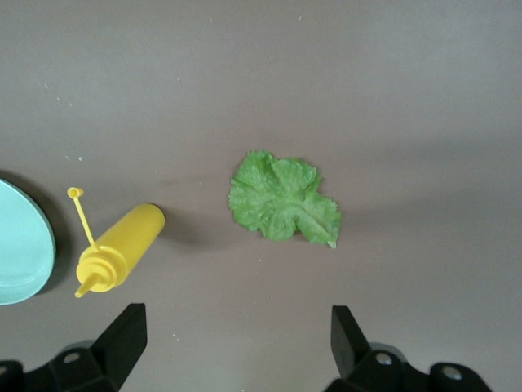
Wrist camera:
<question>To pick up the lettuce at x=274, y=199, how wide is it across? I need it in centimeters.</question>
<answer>I'd estimate 14.3 centimeters.</answer>
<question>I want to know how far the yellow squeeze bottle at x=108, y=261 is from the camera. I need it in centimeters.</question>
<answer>Roughly 29.1 centimeters from the viewpoint.</answer>
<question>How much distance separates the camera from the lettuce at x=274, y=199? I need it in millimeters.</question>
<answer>Approximately 413 millimeters.</answer>
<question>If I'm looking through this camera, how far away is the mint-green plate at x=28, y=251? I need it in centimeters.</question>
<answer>It's roughly 45.2 centimeters from the lens.</answer>
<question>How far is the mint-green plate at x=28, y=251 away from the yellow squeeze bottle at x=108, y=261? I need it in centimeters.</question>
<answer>Roughly 25.4 centimeters in a straight line.</answer>
